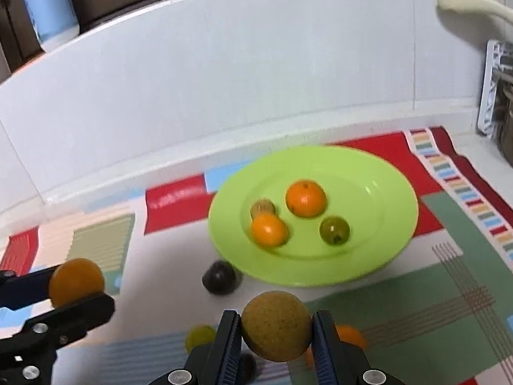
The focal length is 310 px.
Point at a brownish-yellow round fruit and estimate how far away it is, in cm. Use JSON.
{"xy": [277, 328], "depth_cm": 10.4}
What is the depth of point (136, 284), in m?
0.29
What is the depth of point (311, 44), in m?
0.32
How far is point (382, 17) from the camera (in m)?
0.30
